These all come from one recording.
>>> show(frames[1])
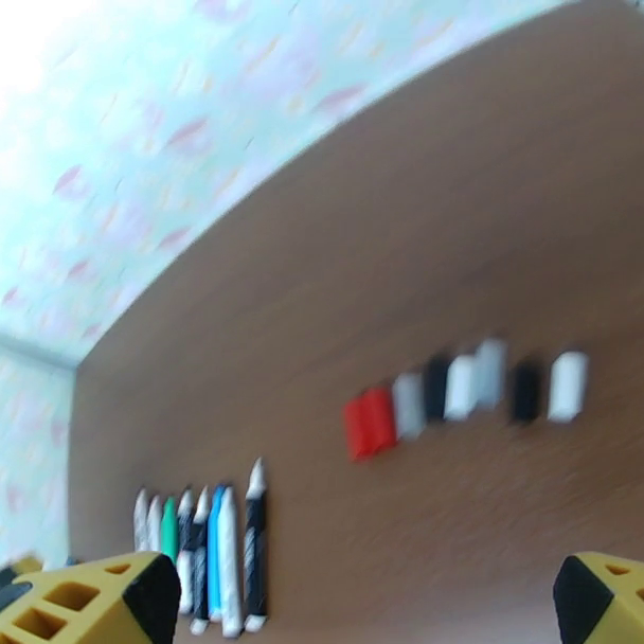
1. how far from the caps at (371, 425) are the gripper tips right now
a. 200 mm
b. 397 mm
a
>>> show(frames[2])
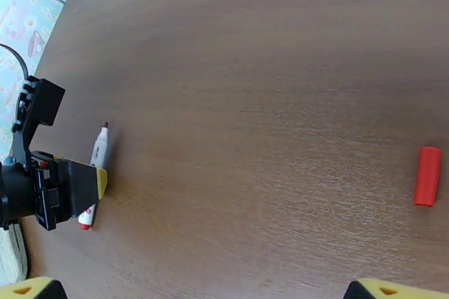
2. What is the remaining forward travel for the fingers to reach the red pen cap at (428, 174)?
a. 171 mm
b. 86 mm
b
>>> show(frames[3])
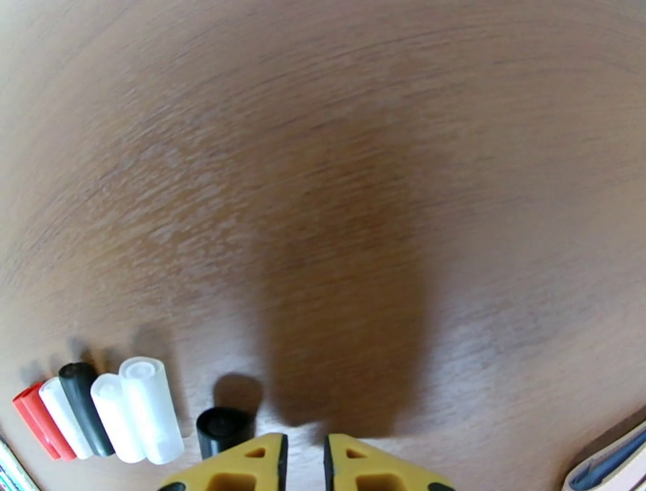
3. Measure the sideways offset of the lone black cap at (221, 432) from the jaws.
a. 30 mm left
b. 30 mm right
a
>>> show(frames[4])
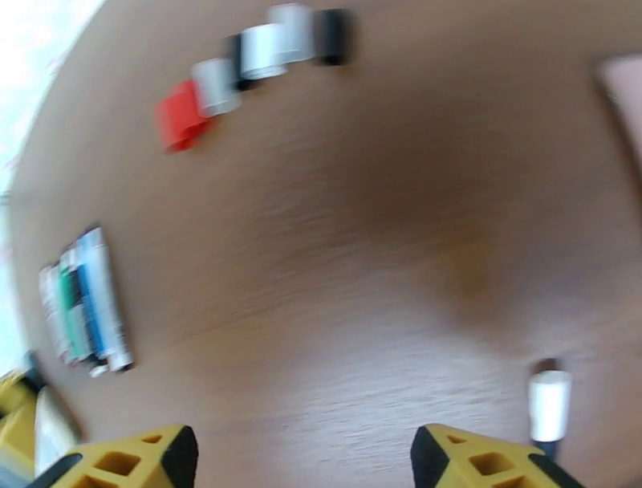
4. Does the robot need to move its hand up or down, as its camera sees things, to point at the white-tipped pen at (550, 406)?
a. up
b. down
b
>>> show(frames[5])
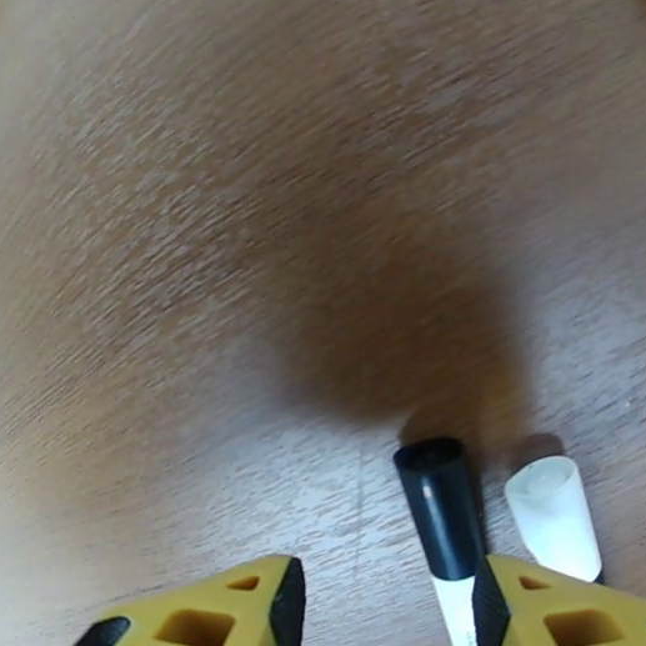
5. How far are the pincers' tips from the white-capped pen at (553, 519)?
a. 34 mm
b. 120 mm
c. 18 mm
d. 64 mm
a
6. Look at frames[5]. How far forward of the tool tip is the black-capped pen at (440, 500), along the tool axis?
18 mm
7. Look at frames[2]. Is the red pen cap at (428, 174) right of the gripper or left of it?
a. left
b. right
b
